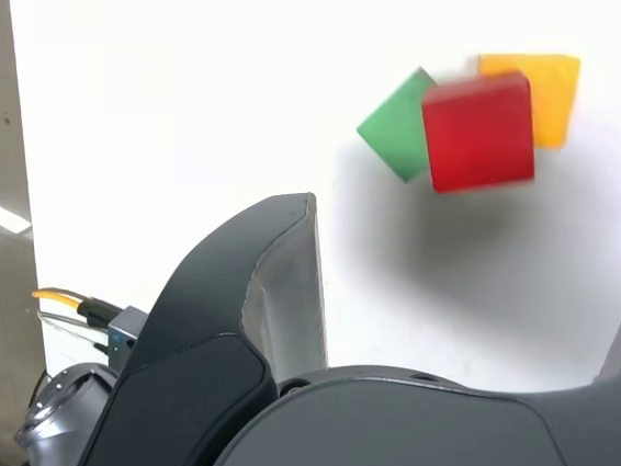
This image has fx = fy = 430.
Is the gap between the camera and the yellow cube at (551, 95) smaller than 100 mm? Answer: no
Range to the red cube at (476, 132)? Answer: about 171 mm
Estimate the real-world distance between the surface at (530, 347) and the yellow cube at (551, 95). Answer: about 181 mm
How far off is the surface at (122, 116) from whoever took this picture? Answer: about 311 mm
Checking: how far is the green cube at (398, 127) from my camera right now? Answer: about 238 mm
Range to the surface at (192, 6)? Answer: about 262 mm
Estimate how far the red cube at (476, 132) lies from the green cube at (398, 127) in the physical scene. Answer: about 72 mm
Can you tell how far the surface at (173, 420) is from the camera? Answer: about 62 mm
